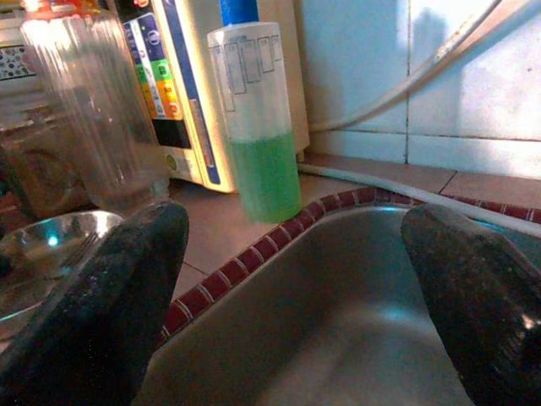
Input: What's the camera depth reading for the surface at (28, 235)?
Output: The surface at (28, 235) appears at a camera distance of 326 mm.
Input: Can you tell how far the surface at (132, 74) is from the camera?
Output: Along the camera's viewing axis, the surface at (132, 74) is 371 mm out.
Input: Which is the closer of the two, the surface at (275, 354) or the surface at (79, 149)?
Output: Out of the surface at (275, 354) and the surface at (79, 149), closest to the camera is the surface at (275, 354).
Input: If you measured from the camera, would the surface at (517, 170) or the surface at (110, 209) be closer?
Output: The surface at (517, 170) and the surface at (110, 209) differ in depth, and the closer of them is the surface at (517, 170).
